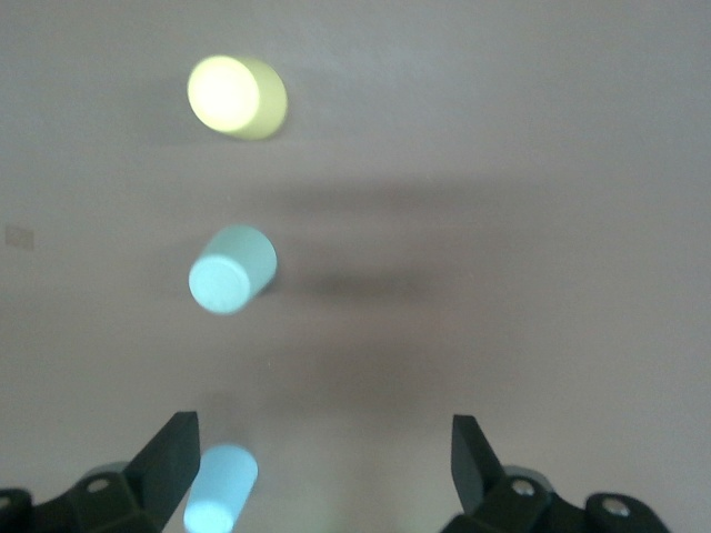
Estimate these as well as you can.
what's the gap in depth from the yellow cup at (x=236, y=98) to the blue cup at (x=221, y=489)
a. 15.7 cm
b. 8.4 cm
a
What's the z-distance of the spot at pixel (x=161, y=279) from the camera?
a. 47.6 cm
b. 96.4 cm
a
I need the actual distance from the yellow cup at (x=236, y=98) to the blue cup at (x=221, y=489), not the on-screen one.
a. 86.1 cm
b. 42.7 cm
b
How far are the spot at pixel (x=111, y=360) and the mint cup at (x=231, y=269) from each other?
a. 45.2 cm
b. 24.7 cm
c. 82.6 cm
b
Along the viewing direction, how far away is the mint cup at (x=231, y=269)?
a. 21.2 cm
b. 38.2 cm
b
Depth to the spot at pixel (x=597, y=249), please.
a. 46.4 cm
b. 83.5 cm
a
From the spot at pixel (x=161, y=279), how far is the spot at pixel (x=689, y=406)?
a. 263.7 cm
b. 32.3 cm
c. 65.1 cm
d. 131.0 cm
c
